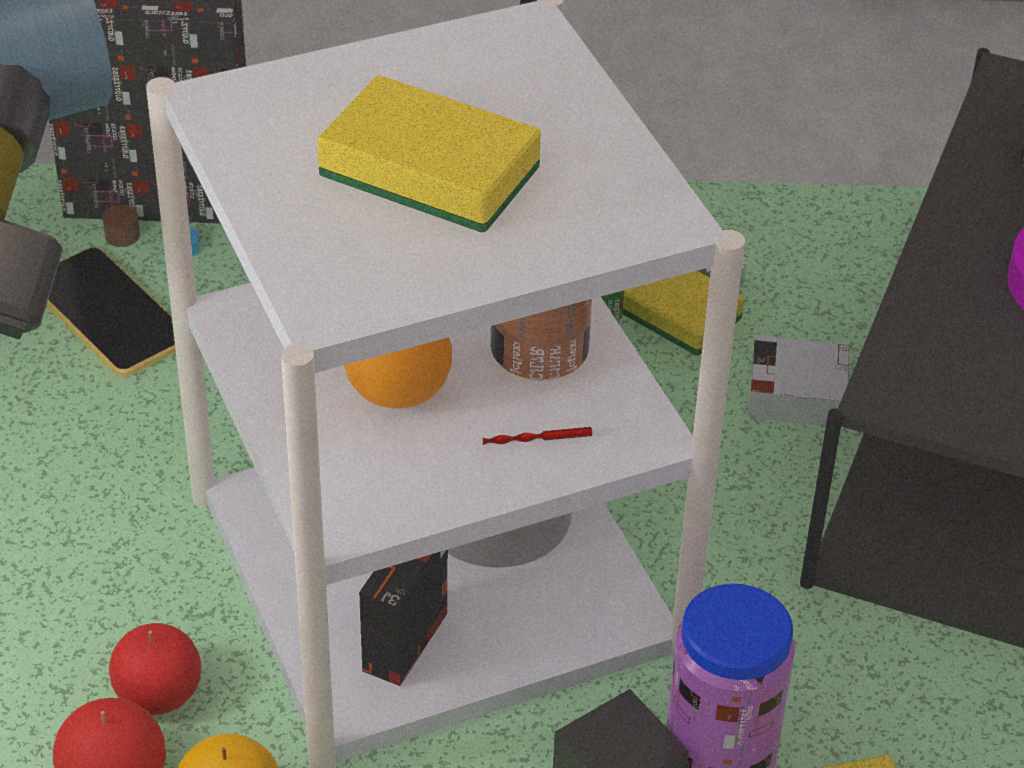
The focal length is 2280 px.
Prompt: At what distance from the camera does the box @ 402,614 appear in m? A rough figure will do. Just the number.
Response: 1.5

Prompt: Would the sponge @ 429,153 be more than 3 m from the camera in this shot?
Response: no

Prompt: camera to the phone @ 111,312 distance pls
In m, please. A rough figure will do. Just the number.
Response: 1.8

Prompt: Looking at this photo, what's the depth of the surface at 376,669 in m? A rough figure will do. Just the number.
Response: 1.6

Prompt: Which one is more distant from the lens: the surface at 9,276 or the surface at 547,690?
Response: surface at 547,690

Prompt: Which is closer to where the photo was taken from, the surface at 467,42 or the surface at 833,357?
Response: surface at 467,42

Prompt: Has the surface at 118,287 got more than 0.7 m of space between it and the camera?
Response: yes

